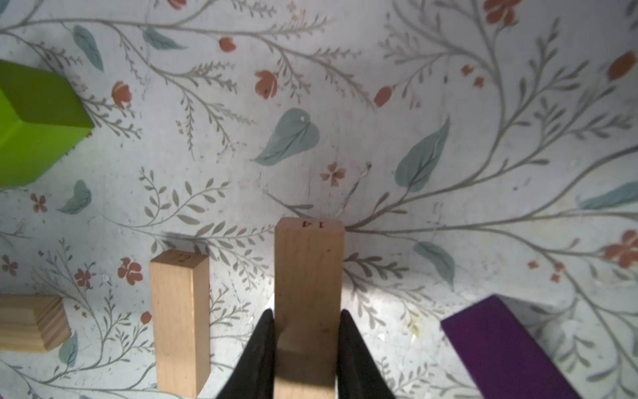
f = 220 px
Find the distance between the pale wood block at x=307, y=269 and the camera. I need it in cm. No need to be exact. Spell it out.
Eight centimetres.
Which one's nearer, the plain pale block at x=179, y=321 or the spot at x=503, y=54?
The spot at x=503, y=54.
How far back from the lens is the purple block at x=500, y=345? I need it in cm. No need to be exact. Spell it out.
Ten centimetres.
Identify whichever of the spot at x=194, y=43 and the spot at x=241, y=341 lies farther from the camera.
The spot at x=241, y=341.
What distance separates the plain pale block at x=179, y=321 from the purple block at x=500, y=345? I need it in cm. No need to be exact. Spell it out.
Fifteen centimetres.
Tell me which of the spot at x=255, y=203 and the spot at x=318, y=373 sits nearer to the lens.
The spot at x=318, y=373.
